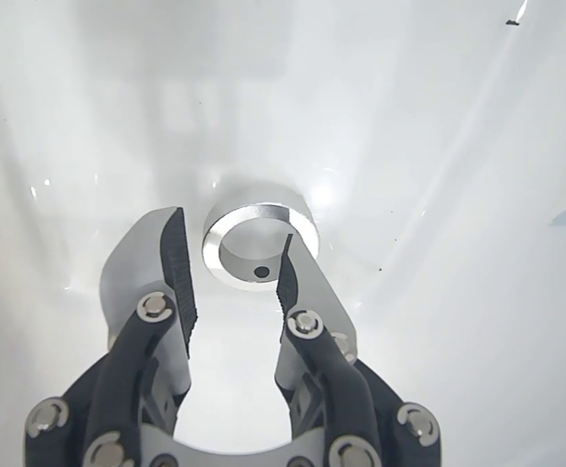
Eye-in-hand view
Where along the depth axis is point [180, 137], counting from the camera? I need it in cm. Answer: 11.9 cm
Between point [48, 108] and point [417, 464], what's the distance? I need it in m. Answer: 0.149 m
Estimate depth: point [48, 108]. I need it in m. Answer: 0.104 m
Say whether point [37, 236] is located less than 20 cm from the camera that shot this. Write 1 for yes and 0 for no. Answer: 1
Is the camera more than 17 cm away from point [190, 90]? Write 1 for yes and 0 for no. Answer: 0
